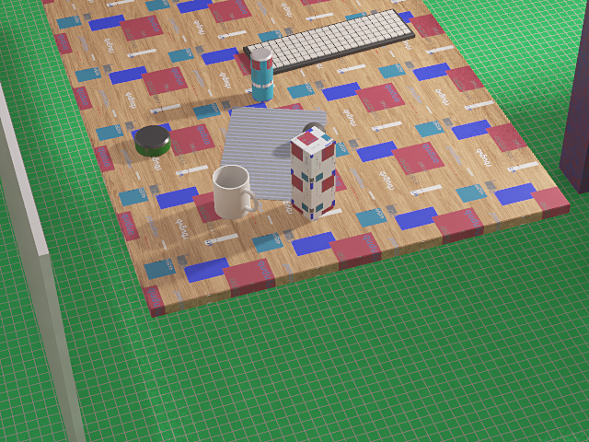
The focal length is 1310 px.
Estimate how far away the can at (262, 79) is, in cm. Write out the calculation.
Physical span ≈ 13.7 cm
Edge pixels: (261, 48), (263, 101)
Span in the image = sqrt((263 - 261)^2 + (101 - 48)^2) = 53 px
Distance from the camera = focal length * physical span / span in the image = 1310 * 13.7 / 53 = 338.6 cm
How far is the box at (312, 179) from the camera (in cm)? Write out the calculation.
Physical span ≈ 21.2 cm
Edge pixels: (312, 127), (312, 219)
Span in the image = 219 - 127 = 92 px
Distance from the camera = focal length * physical span / span in the image = 1310 * 21.2 / 92 = 301.9 cm
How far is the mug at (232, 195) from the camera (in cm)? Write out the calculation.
Physical span ≈ 12.2 cm
Edge pixels: (223, 166), (240, 217)
Span in the image = sqrt((240 - 223)^2 + (217 - 166)^2) = 54 px
Distance from the camera = focal length * physical span / span in the image = 1310 * 12.2 / 54 = 296.0 cm
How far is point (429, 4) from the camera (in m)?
5.210
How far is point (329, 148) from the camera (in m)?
2.827
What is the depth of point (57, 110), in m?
4.747
